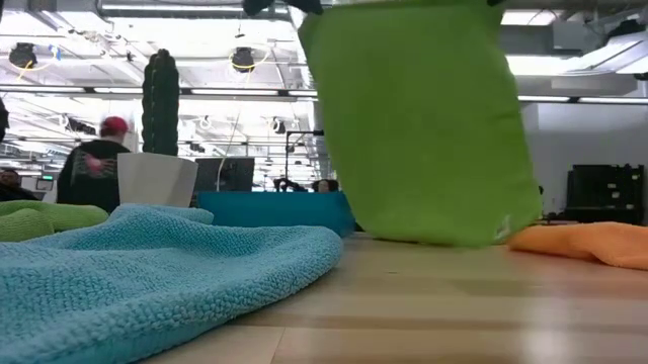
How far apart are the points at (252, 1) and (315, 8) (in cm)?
10.0
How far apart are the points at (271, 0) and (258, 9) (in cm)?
3.3
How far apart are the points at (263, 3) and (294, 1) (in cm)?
9.4
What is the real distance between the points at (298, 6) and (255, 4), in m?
0.073
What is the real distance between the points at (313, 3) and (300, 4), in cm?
1.8
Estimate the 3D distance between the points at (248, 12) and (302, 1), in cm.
10.2
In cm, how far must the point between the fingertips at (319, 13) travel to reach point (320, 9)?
0.6
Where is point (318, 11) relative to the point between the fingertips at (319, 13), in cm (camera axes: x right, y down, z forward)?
-0.1, 0.0, -0.6
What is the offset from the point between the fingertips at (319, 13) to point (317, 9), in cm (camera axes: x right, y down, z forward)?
-0.3, -0.2, -0.7
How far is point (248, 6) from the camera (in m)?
0.497
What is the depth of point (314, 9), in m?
0.457
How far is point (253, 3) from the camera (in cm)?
48.7
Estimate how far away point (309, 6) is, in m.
0.457
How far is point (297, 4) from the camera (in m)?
0.460
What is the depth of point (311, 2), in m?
0.453
